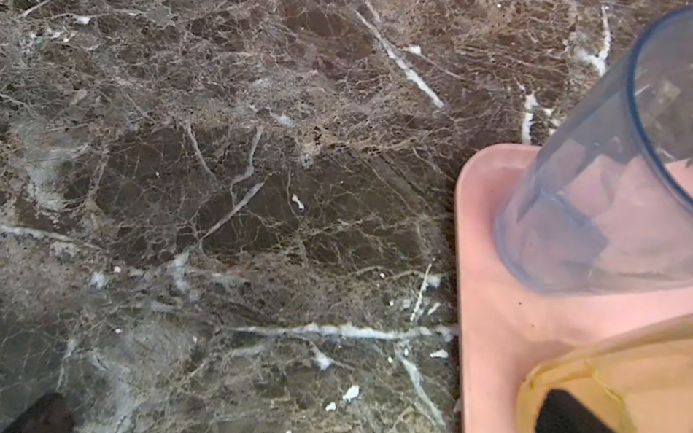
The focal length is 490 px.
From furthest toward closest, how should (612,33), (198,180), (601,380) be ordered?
(612,33) > (198,180) > (601,380)

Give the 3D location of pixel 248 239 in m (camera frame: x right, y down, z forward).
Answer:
(-0.056, 0.010, 0.275)

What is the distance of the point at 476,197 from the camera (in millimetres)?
290

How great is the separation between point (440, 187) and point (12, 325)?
24.2 centimetres

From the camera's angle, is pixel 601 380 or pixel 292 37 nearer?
pixel 601 380

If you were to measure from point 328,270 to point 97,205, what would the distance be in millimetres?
135

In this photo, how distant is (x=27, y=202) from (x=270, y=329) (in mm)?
152

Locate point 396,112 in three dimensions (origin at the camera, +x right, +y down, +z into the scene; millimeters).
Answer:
(30, -62, 307)

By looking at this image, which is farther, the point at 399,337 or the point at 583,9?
the point at 583,9

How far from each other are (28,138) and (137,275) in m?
0.106

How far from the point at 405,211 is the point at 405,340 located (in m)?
0.066

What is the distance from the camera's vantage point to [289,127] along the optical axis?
0.296 meters

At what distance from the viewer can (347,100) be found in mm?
305

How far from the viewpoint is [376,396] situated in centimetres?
26.4

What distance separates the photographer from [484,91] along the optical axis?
1.045ft

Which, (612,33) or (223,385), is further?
(612,33)

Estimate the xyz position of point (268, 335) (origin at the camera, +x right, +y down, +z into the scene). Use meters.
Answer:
(-0.042, 0.056, 0.264)

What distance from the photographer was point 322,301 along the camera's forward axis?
0.272 metres

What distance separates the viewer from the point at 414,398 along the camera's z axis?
0.266m

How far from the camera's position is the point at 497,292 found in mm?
282

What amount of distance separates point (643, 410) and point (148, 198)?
236 mm

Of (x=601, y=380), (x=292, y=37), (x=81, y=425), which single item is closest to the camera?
(x=601, y=380)

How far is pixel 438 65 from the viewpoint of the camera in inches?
12.58
